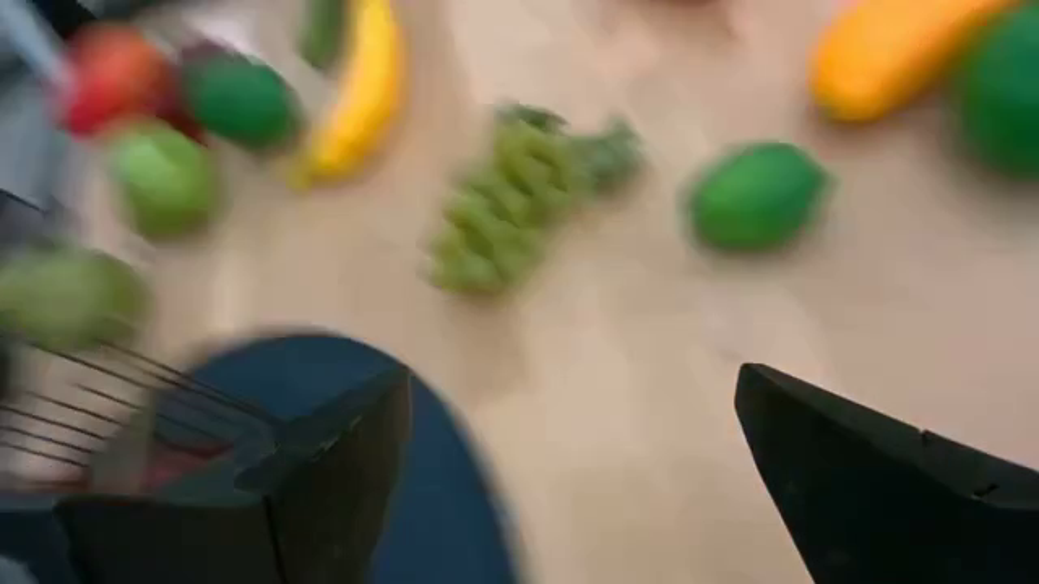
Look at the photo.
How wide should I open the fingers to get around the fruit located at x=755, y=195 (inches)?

Approximately 2.5 inches.

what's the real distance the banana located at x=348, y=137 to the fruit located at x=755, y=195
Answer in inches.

Approximately 11.1 inches.

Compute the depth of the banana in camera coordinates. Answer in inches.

Approximately 15.2 inches.

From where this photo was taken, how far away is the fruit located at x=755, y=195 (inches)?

Approximately 10.0 inches.

